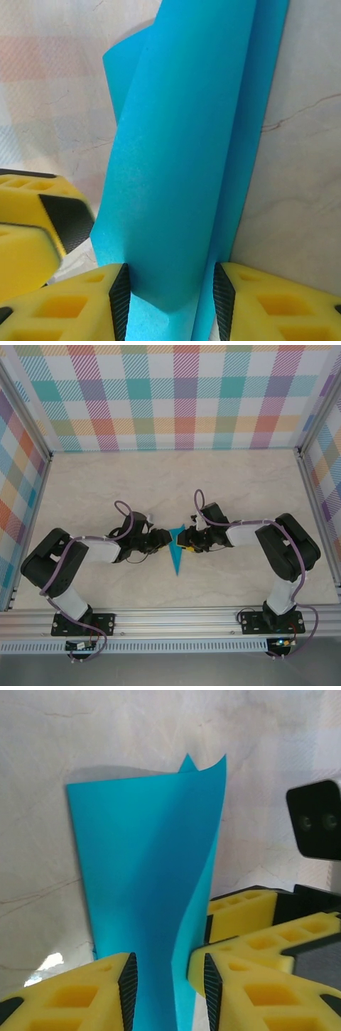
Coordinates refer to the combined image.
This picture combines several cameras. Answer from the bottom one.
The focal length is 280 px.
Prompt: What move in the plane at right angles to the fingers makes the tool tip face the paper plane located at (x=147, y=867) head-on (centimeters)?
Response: 1 centimetre left; 2 centimetres up

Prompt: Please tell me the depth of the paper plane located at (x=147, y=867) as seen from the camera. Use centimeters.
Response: Roughly 12 centimetres

